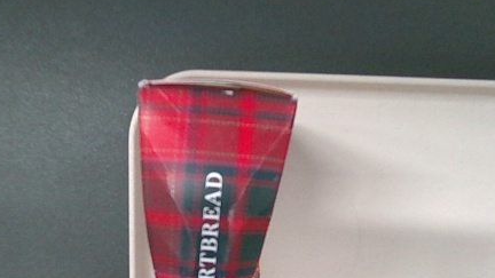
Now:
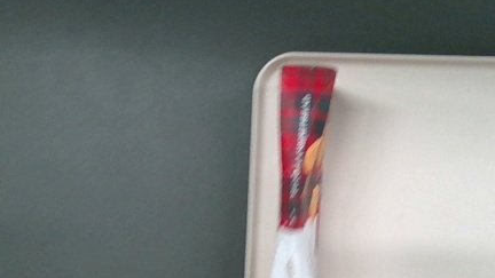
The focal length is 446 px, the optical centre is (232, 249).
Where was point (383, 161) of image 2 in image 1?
[362, 258]
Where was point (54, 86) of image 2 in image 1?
out of view
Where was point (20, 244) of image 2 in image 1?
out of view
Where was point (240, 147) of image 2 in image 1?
[114, 233]
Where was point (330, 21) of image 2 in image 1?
[264, 14]
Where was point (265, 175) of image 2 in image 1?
out of view
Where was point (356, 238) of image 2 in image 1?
out of view
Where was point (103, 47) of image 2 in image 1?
out of view
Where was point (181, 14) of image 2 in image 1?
out of view
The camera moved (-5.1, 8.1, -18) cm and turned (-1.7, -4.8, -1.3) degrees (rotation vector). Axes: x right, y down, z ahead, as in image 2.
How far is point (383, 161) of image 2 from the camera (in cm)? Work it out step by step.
Same point in image 1: (362, 258)
Lens distortion: small
Without the rotation = (362, 258) rotated by (1.7, 4.8, 1.3) degrees = (404, 248)
Disparity in y = 248 - 161 = 87 px
Pixels from centre = 248 - 249 = -1 px
Depth = (focal length * move down - pixels from centre * move ahead) / disparity = (446 * 8.1 - (-1) * (-18)) / 87 = (3612.6 - 18) / 87 = 3594.6 / 87 = 41.3 cm
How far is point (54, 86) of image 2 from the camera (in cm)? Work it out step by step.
Same point in image 1: out of view, so can't triangulate
Estimated depth ~ 43.6 cm
